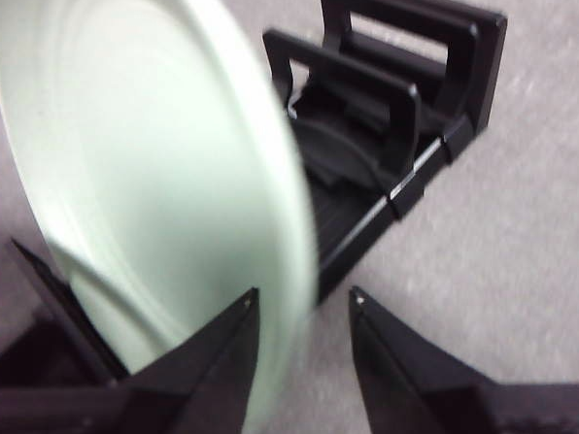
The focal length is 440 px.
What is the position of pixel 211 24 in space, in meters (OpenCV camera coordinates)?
(-0.024, -0.058, 0.135)

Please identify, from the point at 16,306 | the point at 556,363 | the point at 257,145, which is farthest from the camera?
the point at 16,306

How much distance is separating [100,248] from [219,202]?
106mm

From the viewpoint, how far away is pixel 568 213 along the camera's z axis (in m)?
0.232

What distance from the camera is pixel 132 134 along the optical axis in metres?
0.186

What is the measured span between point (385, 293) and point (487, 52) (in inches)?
5.35

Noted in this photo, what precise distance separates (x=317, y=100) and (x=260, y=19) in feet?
0.485

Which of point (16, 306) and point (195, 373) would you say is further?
point (16, 306)

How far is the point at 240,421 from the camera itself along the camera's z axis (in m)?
0.110

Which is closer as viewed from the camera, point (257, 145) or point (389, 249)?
point (257, 145)

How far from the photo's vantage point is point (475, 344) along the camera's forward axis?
0.208 m

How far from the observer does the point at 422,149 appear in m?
0.249

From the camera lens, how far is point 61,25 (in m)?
0.189

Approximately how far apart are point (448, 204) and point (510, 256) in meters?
0.045

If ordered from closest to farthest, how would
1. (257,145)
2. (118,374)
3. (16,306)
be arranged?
(257,145), (118,374), (16,306)

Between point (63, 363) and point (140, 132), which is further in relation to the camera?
point (63, 363)

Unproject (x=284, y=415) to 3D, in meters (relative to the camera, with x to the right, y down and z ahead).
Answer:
(-0.002, 0.095, 0.214)

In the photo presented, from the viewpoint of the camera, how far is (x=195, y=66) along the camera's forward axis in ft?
0.481

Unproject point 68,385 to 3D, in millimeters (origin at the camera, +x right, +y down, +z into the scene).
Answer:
(-116, 89, 237)

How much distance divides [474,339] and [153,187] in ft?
0.536

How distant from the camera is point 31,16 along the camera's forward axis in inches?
7.57

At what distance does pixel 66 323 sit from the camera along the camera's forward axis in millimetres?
180

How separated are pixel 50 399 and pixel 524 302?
21.4cm
